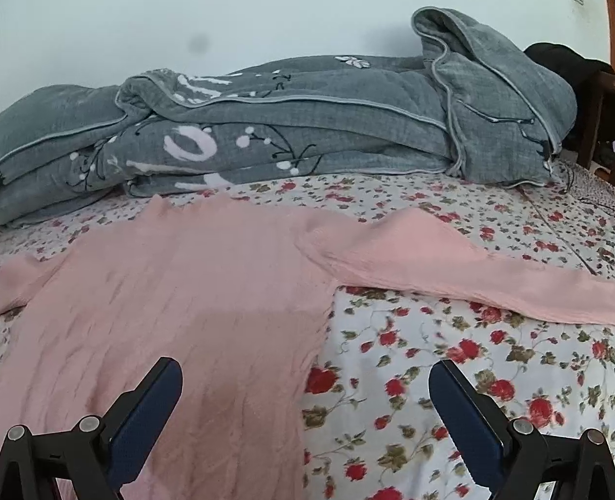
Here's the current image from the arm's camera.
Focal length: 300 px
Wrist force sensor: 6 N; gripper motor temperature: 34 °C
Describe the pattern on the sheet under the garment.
Red flowers with green leaves

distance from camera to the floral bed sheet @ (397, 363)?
18.1 centimeters

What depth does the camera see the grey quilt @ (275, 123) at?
46.4 centimeters

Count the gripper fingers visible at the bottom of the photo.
There are two gripper fingers.

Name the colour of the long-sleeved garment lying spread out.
Pink

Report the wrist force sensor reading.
The wrist force sensor reads 6 N.

